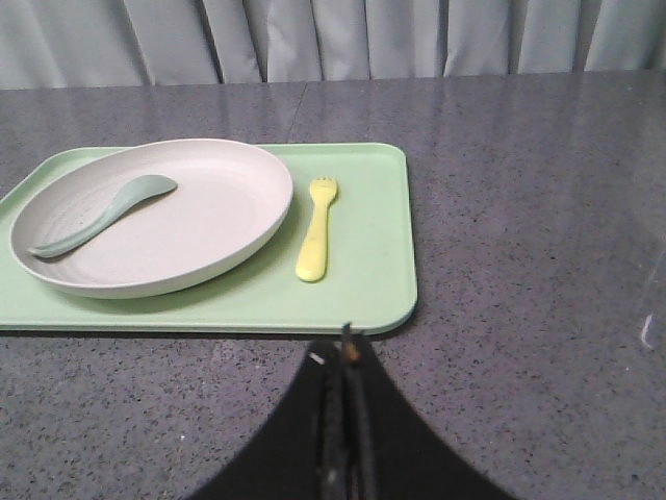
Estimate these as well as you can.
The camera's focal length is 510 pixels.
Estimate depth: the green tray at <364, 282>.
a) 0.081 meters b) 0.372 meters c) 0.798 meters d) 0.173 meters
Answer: b
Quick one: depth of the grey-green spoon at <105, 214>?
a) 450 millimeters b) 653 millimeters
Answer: a
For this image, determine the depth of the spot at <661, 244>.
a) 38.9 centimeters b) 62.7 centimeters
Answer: a
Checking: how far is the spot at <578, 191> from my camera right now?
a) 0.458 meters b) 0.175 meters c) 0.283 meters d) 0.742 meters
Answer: a
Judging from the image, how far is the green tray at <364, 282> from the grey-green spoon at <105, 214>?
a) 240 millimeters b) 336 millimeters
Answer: a
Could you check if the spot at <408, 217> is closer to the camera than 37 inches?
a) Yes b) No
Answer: a
